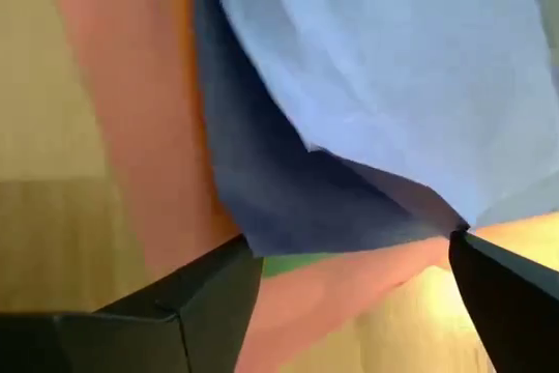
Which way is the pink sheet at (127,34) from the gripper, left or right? left
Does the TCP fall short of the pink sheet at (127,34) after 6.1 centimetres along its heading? no
